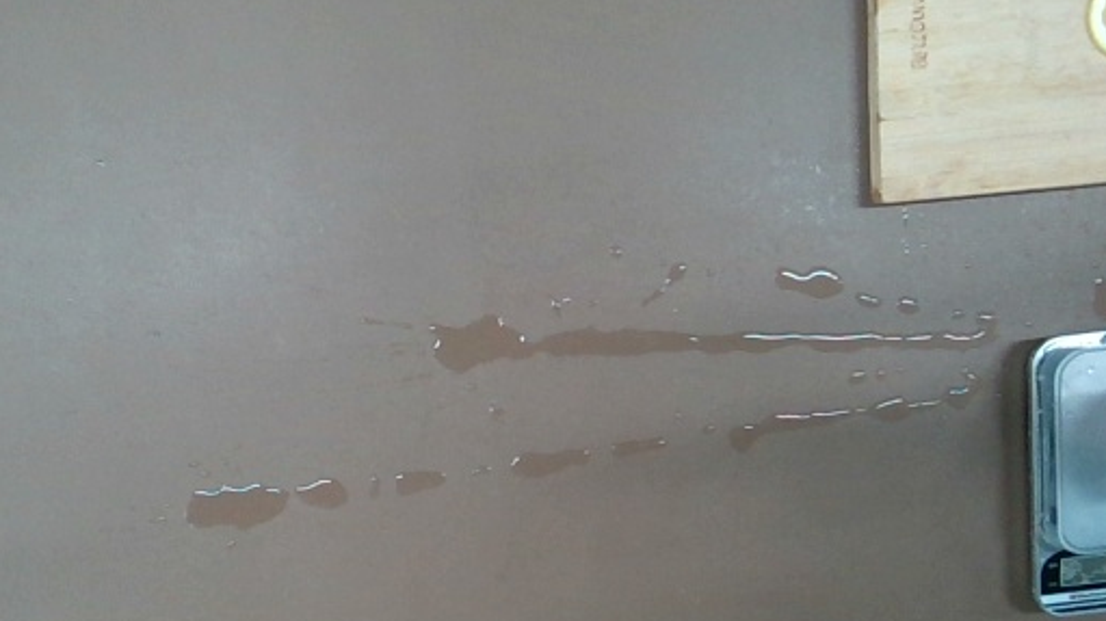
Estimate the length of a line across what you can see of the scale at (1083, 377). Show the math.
Physical size ~ 20.3 cm
Edge pixels: (1083, 334), (1083, 613)
Apparent size = 613 - 334 = 279 px
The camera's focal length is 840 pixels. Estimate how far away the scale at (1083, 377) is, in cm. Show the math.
Distance from the camera = focal length * physical size / apparent size = 840 * 20.3 / 279 = 61.1 cm
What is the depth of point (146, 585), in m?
0.624
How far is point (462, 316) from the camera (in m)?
0.591
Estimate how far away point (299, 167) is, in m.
0.575
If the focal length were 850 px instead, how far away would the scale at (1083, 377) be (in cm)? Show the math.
Distance from the camera = focal length * physical size / apparent size = 850 * 20.3 / 279 = 61.8 cm
